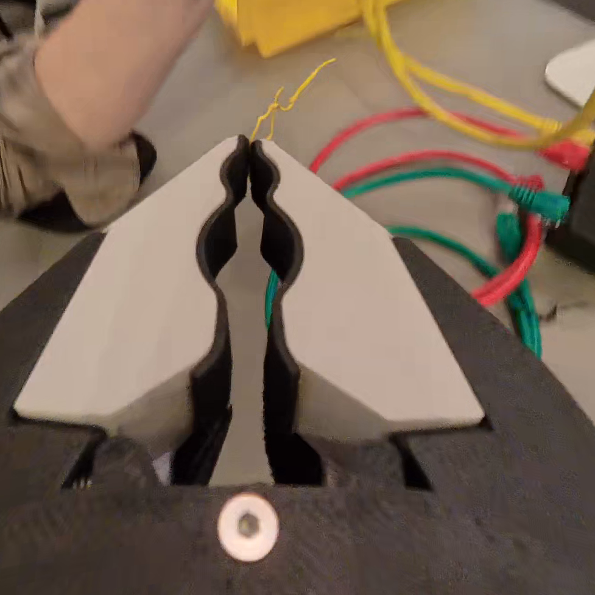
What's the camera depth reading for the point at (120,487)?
5.7 cm
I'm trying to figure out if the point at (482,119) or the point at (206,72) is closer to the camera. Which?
the point at (482,119)
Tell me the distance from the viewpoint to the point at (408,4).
48.8 cm
